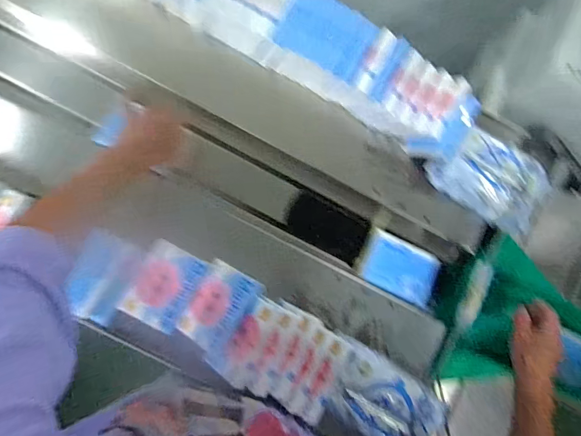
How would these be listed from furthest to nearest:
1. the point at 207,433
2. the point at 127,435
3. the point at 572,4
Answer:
1. the point at 572,4
2. the point at 207,433
3. the point at 127,435

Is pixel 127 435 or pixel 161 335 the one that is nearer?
pixel 127 435

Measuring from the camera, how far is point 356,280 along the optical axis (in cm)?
64.3

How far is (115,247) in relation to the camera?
23.62 inches

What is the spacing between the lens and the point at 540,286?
0.624 meters

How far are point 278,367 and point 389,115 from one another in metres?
0.416

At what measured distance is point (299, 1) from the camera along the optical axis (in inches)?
25.44

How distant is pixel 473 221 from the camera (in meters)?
0.684

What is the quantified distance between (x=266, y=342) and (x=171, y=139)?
1.197 feet

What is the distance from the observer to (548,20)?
94.9 centimetres

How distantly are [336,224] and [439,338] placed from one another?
0.255 m

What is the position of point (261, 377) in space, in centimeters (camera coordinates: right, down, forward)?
(-3.7, 21.4, 54.4)

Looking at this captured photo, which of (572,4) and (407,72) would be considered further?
(572,4)

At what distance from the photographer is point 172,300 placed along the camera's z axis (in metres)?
0.606

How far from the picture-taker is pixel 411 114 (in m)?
0.627

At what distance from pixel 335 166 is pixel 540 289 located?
0.406 meters

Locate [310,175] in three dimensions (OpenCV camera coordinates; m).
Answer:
(0.037, -0.075, 0.705)

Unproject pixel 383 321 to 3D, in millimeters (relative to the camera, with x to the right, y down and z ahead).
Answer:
(151, 166, 629)

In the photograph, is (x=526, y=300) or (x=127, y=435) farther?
(x=526, y=300)

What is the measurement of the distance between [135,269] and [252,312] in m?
0.185

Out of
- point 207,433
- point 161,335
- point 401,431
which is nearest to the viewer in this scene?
point 207,433

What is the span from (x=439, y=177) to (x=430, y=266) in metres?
0.151

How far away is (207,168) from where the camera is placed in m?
0.745
